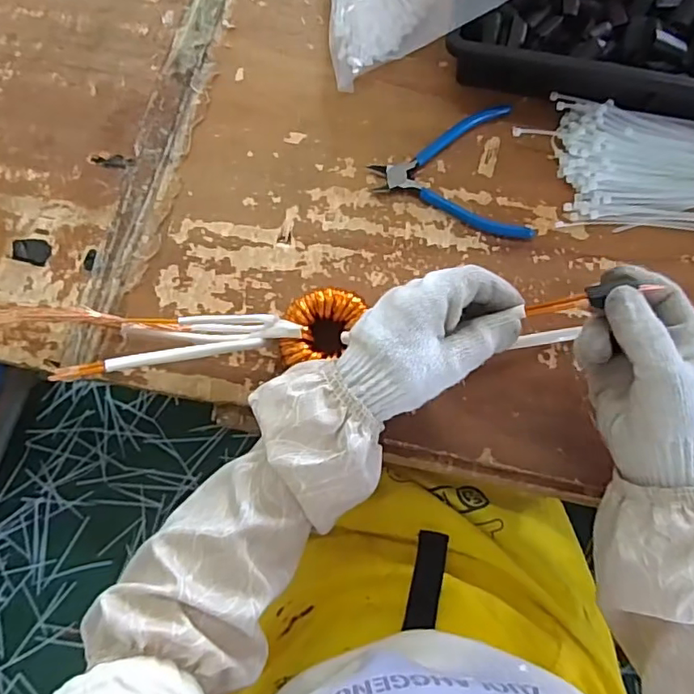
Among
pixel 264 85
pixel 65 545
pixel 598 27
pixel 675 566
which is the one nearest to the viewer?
pixel 675 566

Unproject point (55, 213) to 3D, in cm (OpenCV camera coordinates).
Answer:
(-25.8, -12.1, 49.8)

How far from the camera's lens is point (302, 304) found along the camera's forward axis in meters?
0.422

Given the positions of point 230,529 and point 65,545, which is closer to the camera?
point 230,529

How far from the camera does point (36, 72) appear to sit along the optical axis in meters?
0.536

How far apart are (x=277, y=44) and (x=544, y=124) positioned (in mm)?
272

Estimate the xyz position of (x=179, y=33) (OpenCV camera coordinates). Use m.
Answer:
(-0.165, -0.312, 0.534)

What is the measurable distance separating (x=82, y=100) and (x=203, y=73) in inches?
4.58

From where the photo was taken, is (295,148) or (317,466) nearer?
(317,466)

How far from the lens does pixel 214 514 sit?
36.4 centimetres

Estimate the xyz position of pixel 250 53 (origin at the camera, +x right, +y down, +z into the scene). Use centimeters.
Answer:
(-9.4, -29.0, 52.9)

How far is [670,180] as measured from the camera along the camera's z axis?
1.534 ft

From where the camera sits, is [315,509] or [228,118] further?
[228,118]

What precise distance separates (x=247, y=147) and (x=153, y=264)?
13.7 centimetres

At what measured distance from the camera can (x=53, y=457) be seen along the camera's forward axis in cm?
119.9

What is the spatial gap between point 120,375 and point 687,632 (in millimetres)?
438

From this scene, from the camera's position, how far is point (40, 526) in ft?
3.857

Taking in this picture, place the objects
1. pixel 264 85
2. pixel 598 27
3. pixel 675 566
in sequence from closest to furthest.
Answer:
pixel 675 566
pixel 598 27
pixel 264 85

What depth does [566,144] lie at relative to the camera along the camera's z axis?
46.8cm

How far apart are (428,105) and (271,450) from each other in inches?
13.95

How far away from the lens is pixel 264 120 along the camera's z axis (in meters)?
0.511

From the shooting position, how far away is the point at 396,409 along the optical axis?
36.2 centimetres

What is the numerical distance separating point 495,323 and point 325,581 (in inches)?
10.85
